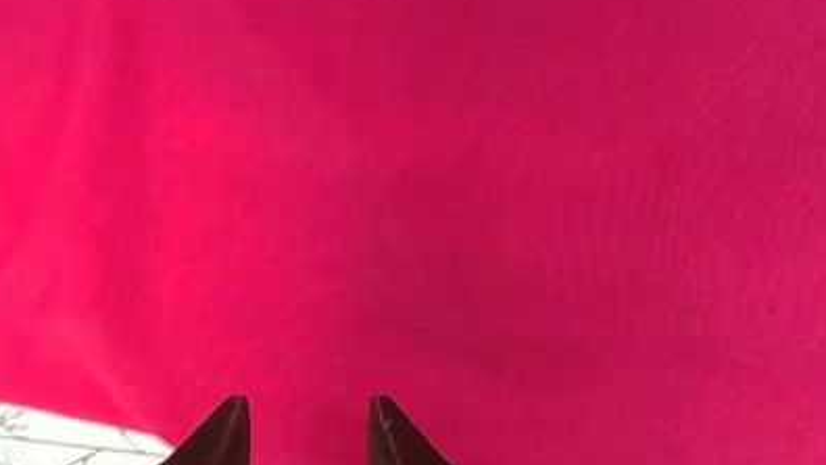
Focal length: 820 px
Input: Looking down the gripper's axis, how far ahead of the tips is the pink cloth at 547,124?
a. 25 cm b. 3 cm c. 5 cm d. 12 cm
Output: c.
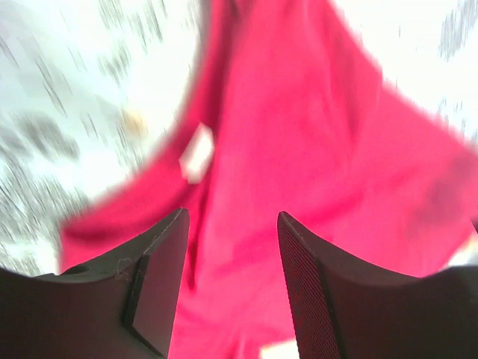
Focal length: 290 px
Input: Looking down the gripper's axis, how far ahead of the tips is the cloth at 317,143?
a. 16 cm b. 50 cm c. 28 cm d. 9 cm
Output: d.
